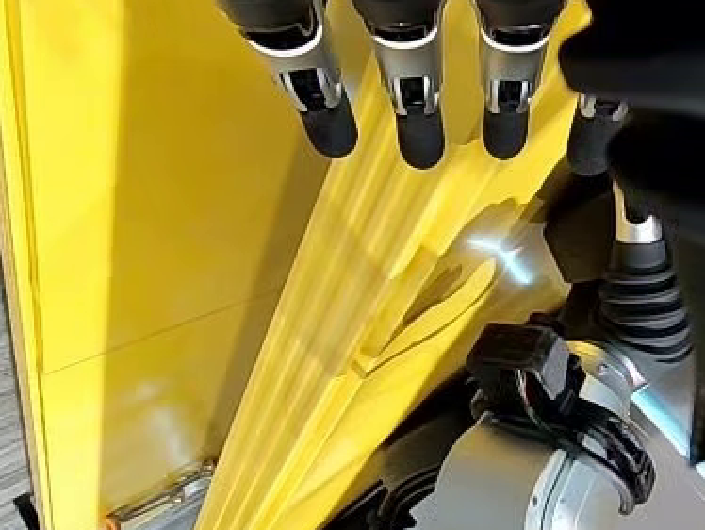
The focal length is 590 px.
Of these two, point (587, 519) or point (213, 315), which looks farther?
point (213, 315)

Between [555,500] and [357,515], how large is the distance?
0.45 metres

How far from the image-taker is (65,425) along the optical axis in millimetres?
931

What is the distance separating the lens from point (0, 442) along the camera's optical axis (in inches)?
49.32

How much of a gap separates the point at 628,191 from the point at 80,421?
101.6 cm

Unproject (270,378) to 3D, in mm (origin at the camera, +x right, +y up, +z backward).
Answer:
(-40, -57, -306)

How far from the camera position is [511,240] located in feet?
0.87

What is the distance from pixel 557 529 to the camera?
0.19m

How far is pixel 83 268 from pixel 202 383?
1.517ft

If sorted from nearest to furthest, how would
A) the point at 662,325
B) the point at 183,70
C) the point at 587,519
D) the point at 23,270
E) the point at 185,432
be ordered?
the point at 587,519 → the point at 662,325 → the point at 183,70 → the point at 23,270 → the point at 185,432

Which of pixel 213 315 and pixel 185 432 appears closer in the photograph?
pixel 213 315

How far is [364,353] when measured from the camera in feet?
0.84

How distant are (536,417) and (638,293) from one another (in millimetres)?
66

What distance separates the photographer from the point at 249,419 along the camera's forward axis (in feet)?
1.12

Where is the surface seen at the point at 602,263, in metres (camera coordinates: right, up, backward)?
(0.113, 0.001, -0.254)

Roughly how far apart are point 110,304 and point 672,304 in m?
0.72

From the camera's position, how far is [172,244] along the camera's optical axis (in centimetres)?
78.8

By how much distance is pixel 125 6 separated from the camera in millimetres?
526

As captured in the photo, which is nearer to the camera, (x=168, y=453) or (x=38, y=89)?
(x=38, y=89)

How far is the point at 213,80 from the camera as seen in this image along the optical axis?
63.5cm

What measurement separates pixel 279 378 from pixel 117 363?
674mm

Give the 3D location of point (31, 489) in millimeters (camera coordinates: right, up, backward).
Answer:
(-707, -507, -1455)

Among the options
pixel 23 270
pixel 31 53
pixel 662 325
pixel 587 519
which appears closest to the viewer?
pixel 587 519
